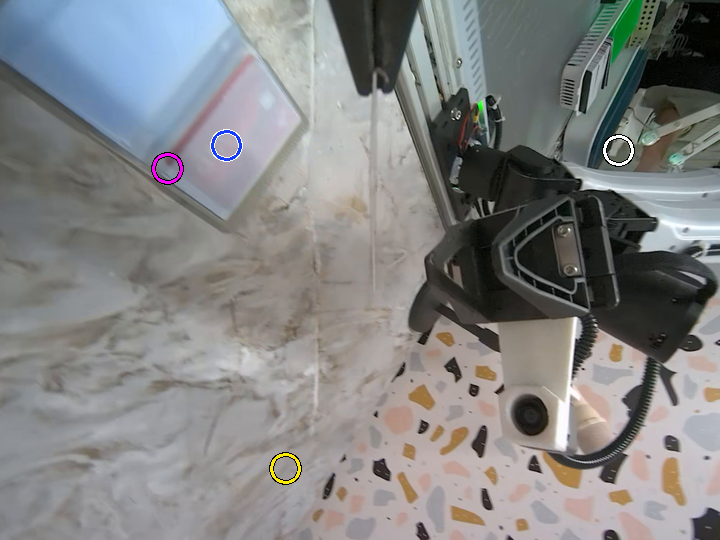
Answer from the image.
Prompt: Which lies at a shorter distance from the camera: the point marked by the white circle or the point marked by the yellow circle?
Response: the point marked by the yellow circle

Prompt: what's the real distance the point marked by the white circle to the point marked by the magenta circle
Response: ~137.3cm

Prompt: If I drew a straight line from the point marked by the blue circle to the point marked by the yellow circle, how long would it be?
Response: ~43.6cm

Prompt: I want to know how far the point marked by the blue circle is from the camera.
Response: ~22.6cm

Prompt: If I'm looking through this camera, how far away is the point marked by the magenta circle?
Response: ~21.2cm

